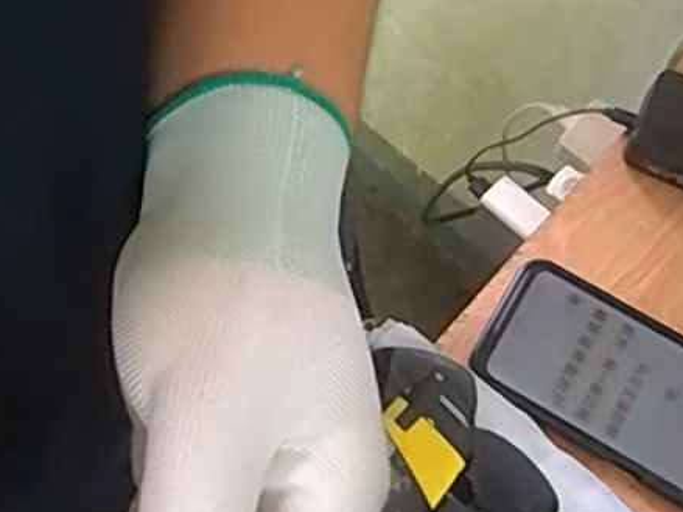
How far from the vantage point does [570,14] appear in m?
0.82

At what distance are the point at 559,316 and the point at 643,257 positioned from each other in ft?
0.23

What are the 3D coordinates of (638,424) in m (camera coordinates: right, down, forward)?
(0.155, 0.088, 0.491)

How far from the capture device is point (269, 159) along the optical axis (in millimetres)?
240

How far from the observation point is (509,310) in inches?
20.17

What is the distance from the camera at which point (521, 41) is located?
35.47 inches

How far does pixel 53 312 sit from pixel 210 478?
9.9 cm

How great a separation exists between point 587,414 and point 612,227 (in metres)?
0.12

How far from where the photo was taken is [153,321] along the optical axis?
0.21m

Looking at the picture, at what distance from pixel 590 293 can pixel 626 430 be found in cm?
7.5

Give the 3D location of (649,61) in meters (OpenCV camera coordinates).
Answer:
(0.260, -0.166, 0.786)

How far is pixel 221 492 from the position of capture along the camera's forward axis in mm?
198

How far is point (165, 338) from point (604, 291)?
360mm

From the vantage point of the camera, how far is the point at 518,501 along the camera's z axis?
0.41 meters

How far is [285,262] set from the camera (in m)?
0.22

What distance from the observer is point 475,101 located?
1025 mm

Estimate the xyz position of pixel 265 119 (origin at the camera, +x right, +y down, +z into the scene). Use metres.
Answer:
(-0.021, -0.037, 0.246)

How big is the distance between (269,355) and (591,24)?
0.69 metres
